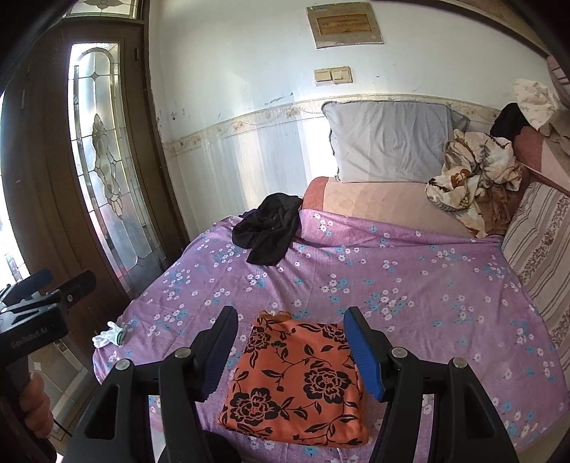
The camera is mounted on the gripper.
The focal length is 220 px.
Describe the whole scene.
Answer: A bed with a purple patterned sheet fills much of the view, with an orange floral cloth and a black cloth lying on it. A grey pillow and some bunched fabrics are at the back against a pale wall, and a tall patterned glass window in a dark frame is on the left. Black gripper fingers reach in from the bottom.
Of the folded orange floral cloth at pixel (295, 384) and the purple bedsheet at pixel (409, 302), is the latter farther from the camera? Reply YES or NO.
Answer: YES.
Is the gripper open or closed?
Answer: The gripper is open, with its two black fingers apart.
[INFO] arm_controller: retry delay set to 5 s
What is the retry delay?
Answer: The retry delay is 5 s.
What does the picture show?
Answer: It shows black gripper fingers in front of a bed with cloths lying on a purple patterned sheet.
